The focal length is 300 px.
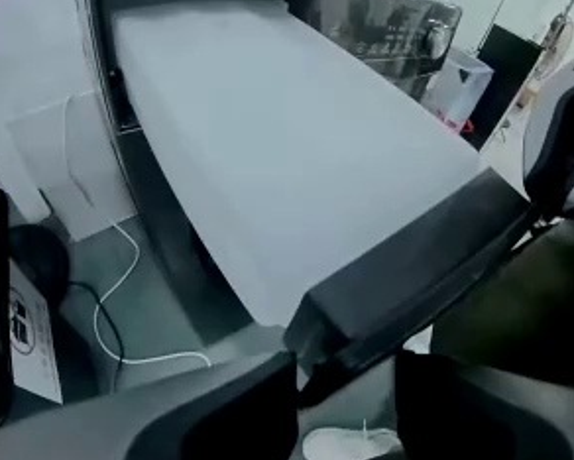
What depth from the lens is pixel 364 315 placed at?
0.105 m

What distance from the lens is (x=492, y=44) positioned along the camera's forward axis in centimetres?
149.7

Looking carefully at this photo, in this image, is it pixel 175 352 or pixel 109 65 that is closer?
pixel 109 65

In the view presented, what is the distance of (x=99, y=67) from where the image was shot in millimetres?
219

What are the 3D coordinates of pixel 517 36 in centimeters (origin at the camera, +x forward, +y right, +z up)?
(135.3, 148.9, 130.0)

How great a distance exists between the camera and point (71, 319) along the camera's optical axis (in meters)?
0.802

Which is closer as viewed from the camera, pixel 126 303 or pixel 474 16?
pixel 126 303

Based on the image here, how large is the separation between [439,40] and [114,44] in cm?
47.2

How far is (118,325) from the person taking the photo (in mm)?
818

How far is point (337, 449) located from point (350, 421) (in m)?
0.084

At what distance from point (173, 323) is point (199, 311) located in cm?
8.1

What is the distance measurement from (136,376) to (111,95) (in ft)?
2.500

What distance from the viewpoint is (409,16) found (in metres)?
0.341

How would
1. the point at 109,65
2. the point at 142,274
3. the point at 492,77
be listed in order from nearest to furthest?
the point at 109,65 → the point at 142,274 → the point at 492,77

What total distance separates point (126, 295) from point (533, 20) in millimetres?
5308

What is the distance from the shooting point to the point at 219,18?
219 millimetres

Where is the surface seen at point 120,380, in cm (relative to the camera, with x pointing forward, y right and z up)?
(73.3, -45.9, -40.5)

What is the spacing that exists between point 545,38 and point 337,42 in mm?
2636

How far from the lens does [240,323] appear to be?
0.865m

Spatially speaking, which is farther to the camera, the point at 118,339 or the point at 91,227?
the point at 91,227

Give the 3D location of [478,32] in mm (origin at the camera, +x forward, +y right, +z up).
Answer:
(2295, 1939, 2091)

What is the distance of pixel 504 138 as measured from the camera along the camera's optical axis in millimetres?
2603

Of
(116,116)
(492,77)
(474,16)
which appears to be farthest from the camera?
(474,16)
